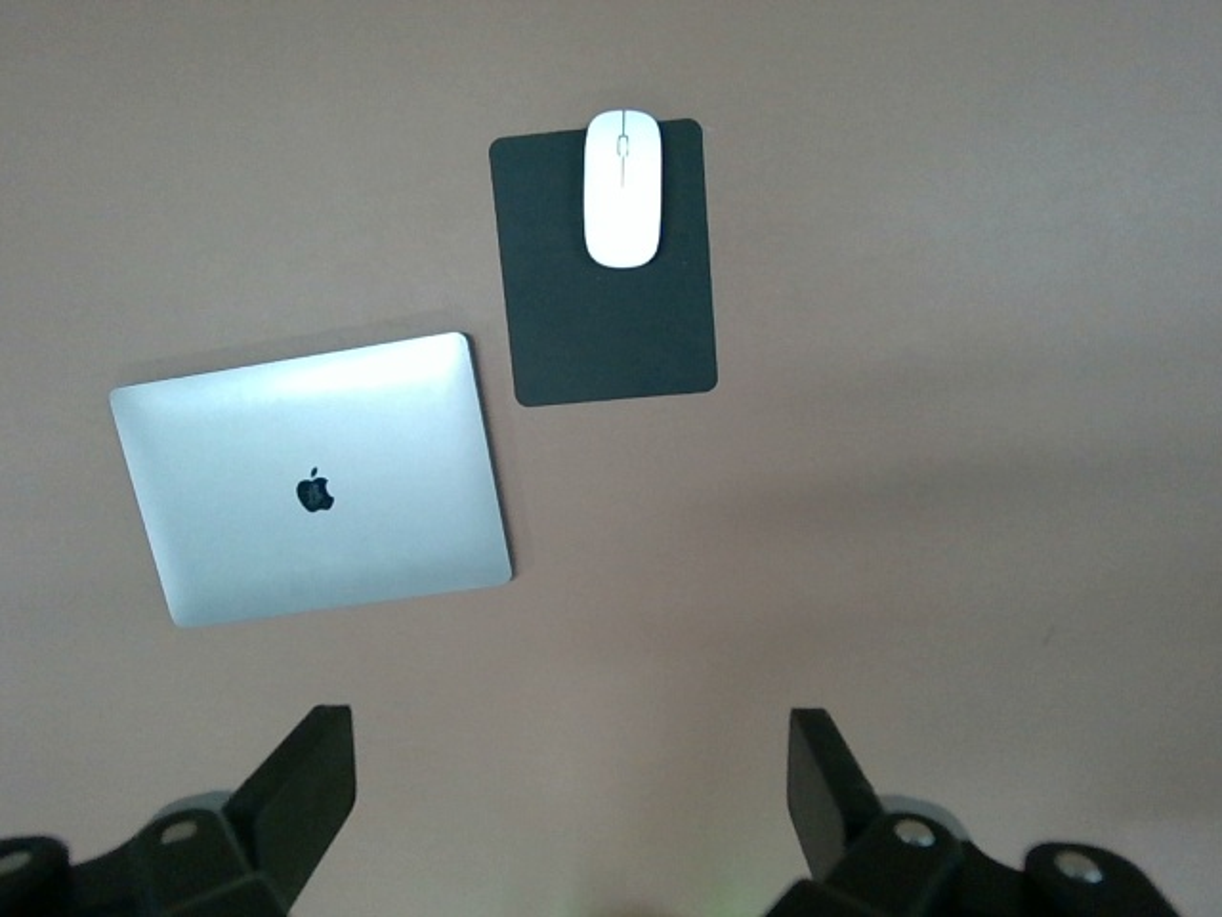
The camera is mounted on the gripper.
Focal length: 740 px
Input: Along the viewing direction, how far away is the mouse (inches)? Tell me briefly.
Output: 21.9 inches.
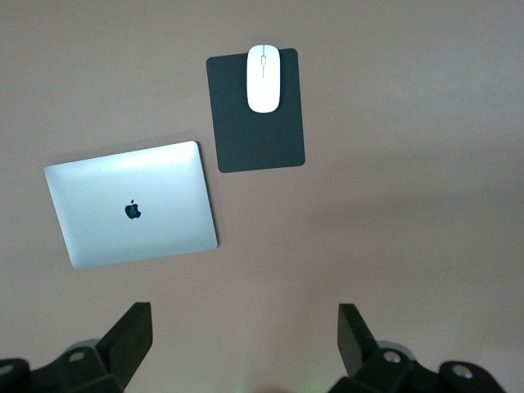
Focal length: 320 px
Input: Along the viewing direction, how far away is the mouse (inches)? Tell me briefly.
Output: 21.7 inches.
